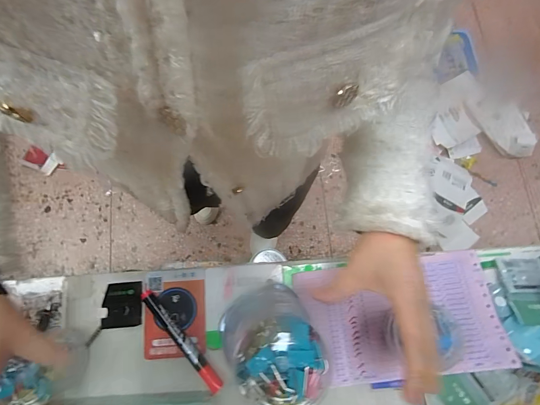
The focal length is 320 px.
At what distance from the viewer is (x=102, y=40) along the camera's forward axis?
0.499ft

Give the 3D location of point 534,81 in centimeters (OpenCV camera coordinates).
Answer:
(134.4, -61.4, 160.4)

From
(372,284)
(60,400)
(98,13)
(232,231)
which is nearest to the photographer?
(98,13)

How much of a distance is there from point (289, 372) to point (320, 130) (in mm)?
168

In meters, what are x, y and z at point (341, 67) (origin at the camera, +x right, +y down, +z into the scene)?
(0.041, -0.077, 0.180)

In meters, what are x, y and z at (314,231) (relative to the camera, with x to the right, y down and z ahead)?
(0.192, 0.125, 1.357)

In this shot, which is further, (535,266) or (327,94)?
(535,266)

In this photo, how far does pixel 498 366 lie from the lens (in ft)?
1.153

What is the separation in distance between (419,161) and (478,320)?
0.751ft

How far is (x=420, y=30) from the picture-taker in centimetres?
18.5

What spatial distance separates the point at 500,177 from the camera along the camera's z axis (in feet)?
4.691

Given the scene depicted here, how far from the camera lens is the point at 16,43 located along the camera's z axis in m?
0.150

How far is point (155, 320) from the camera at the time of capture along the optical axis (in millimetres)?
385

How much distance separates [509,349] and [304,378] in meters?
0.283

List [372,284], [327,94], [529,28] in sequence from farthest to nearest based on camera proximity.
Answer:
[529,28] > [372,284] > [327,94]

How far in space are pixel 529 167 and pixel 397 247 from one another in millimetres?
1602

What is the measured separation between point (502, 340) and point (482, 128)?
1363 millimetres

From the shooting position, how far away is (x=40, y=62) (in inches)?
6.17

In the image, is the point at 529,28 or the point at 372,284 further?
the point at 529,28

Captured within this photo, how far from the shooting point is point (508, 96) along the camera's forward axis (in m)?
1.594

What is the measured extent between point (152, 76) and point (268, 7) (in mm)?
68

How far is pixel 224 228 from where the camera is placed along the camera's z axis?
4.420 ft

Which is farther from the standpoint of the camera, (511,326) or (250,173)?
(511,326)
